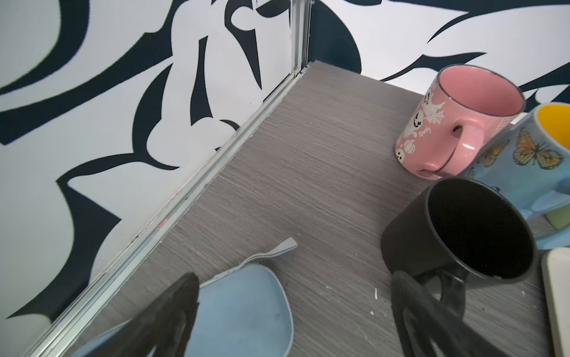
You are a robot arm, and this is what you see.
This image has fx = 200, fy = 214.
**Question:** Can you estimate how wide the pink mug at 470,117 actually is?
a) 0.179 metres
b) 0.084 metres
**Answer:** b

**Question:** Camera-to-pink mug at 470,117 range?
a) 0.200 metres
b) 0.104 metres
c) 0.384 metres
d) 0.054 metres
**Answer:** a

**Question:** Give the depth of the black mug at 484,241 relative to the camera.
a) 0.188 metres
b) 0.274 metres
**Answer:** a

